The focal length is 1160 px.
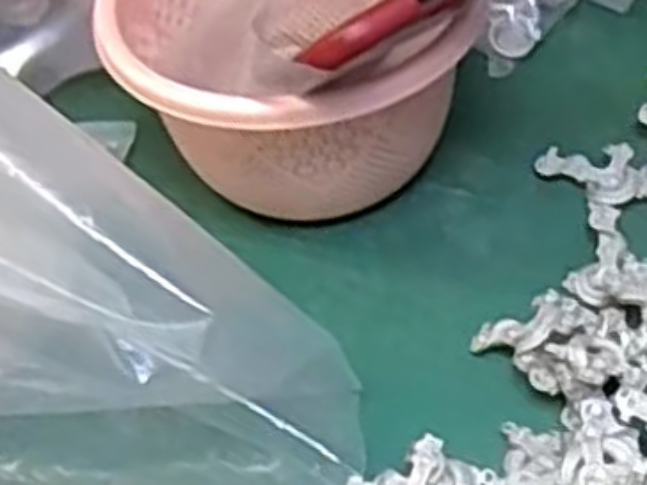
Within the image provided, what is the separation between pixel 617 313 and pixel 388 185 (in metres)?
0.112

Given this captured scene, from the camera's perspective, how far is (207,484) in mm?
397

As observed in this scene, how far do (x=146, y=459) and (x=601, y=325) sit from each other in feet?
0.555

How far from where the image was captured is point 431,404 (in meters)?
0.417

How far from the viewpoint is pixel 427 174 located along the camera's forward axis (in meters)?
0.502

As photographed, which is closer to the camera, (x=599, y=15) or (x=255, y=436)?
(x=255, y=436)

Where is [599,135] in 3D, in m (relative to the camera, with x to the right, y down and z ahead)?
(0.119, -0.046, 0.498)

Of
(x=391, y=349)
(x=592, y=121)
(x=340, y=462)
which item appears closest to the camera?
(x=340, y=462)

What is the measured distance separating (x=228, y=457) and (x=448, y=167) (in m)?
0.171

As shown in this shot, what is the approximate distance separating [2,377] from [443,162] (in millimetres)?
203

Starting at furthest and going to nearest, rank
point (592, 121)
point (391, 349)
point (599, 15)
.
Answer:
1. point (599, 15)
2. point (592, 121)
3. point (391, 349)

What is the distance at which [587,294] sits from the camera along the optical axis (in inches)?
17.24

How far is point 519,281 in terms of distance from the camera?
1.491ft

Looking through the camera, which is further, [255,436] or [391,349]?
[391,349]

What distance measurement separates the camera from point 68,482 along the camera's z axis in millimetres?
416

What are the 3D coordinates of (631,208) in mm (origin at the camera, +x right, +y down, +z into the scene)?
(125, -14, 465)

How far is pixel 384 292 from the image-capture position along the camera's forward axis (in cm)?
46.2

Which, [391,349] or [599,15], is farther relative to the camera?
[599,15]

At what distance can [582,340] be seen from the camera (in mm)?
393

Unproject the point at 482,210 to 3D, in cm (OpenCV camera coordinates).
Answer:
(6.7, -1.3, 48.5)

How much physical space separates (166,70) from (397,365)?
0.160 metres

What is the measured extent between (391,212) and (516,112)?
78 millimetres

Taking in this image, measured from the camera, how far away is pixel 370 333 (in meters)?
0.447
